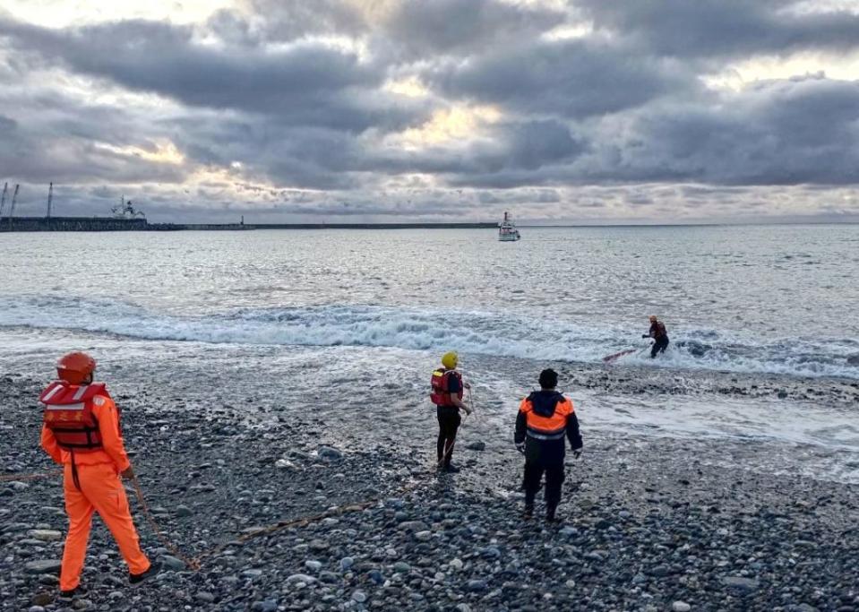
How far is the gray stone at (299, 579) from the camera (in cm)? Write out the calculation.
Edges: (287, 577), (316, 580)
Physical span ≈ 34.6 cm
Span in pixels = √((316 - 287)² + (580 - 577)²) = 29 px
Focal length ≈ 620 px
Depth = focal length · physical span / span in pixels = 620 · 34.6 / 29 = 739.7 cm
